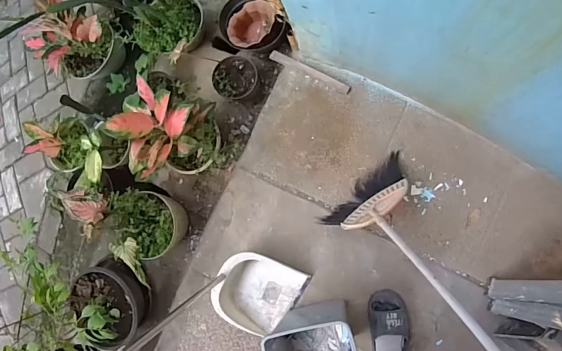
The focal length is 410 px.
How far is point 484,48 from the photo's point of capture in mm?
672

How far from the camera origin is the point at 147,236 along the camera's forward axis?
124.1 cm

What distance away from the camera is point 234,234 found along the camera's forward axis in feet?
4.205

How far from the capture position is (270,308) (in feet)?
4.083

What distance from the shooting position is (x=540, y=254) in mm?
1094

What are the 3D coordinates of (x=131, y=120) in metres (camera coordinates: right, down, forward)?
(-0.434, -0.174, 1.130)

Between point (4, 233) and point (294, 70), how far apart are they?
1.500m

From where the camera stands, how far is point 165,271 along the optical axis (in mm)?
1424

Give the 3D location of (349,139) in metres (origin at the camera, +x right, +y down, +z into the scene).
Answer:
(0.206, -0.113, 1.222)

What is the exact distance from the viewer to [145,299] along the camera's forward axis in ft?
4.524

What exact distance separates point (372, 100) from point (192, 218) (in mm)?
747

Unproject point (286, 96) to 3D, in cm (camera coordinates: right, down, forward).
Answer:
(1.9, -25.4, 127.7)

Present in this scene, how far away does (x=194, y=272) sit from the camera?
1317mm

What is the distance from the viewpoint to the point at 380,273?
3.880ft
